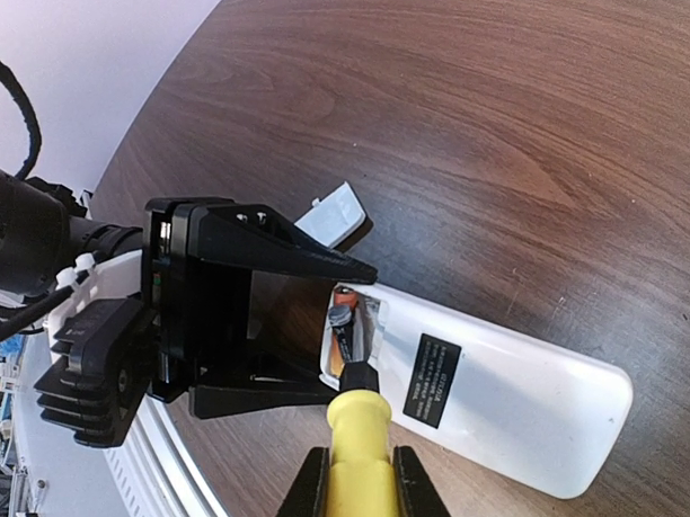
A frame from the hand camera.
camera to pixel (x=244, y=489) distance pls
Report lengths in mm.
Roughly 210 millimeters.
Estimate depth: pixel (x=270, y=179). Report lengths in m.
I'd estimate 0.279 meters.
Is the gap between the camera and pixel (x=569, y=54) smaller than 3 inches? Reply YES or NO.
NO.
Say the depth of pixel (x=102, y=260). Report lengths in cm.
Depth: 16.6 centimeters.
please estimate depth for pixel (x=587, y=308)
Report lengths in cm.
Looks like 14.2 centimeters.
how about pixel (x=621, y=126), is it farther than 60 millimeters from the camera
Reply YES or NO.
YES.
